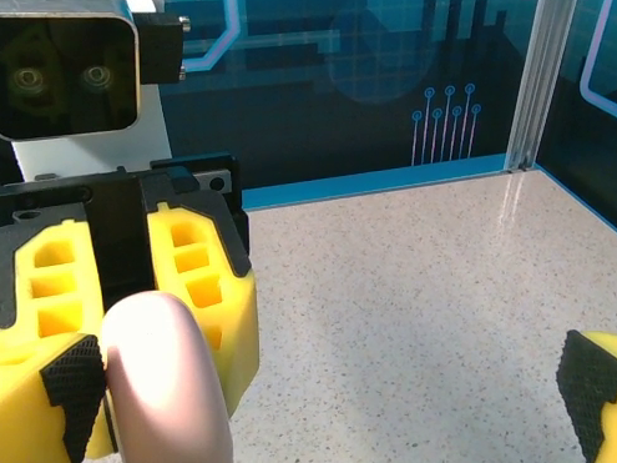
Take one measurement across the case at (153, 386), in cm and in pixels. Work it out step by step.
Real span: about 2.1 cm
Edge pixels: (109, 394), (217, 376)
Apparent span = sqrt((217 - 109)^2 + (394 - 376)^2) = 109 px
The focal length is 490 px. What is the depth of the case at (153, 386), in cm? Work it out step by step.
Depth = focal length * real span / apparent span = 490 * 2.1 / 109 = 9.4 cm
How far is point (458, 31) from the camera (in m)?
0.765
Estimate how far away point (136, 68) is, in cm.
14.9
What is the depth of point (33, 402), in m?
0.073
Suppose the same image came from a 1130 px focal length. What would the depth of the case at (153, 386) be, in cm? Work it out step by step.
Depth = focal length * real span / apparent span = 1130 * 2.1 / 109 = 21.8 cm
